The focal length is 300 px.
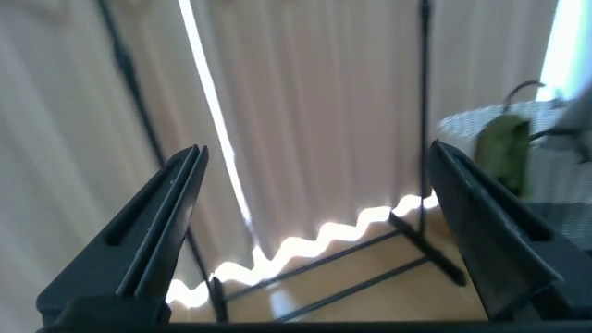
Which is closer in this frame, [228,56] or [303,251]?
[228,56]

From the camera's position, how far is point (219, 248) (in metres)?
1.12

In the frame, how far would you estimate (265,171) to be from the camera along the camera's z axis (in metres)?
1.04

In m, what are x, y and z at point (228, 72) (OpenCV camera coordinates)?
(-0.183, -0.264, 0.862)

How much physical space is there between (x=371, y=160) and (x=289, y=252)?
0.48 metres

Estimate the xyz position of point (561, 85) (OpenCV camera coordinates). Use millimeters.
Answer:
(1159, -345, 1304)

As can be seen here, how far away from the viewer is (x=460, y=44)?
111.0 cm

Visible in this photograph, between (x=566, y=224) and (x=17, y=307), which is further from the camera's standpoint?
(x=17, y=307)

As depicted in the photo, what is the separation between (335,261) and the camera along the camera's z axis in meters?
1.13

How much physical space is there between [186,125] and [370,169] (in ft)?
2.30

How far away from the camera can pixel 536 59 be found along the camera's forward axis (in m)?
1.28

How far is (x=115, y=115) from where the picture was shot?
0.79 metres

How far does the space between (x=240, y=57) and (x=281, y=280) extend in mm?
767

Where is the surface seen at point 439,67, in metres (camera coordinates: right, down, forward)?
(0.542, -0.361, 1.118)

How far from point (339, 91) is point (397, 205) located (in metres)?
0.60

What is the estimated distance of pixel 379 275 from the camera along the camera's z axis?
1043mm

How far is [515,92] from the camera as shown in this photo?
1.29 metres

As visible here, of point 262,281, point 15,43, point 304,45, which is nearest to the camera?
point 15,43

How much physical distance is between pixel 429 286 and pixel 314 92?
2.407 feet

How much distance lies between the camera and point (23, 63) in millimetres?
686

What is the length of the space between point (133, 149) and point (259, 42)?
463 mm

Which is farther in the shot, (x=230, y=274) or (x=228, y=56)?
(x=230, y=274)

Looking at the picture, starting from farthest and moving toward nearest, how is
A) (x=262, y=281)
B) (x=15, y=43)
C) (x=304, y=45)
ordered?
(x=262, y=281) > (x=304, y=45) > (x=15, y=43)
